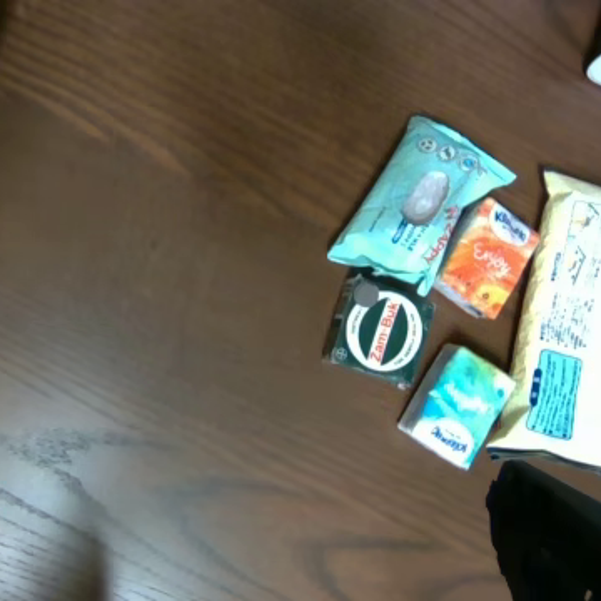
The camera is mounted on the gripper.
In which direction and by how much should the end effector translate sideways to align with the small orange packet? Report lengths in centimeters. A rough figure will do. Use signs: + is right.
Answer: +19
How far forward is the small orange packet, measured from the fingertips along where the gripper points? Report lengths in centimeters. A rough figure will do.
Answer: 29
